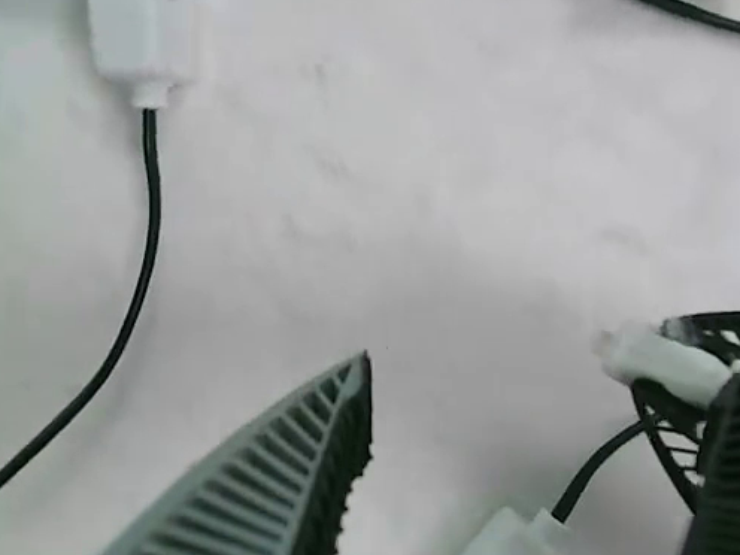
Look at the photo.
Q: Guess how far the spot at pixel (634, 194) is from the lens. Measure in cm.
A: 21.9 centimetres.
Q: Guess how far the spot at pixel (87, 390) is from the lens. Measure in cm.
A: 22.6 centimetres.
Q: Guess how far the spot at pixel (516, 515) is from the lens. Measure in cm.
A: 23.2 centimetres.
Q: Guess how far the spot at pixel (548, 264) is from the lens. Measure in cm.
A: 22.4 centimetres.
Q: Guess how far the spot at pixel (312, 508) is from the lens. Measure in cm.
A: 9.3 centimetres.
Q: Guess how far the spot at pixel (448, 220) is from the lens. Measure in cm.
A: 22.5 centimetres.
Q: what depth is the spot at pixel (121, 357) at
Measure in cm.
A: 23.9 centimetres.
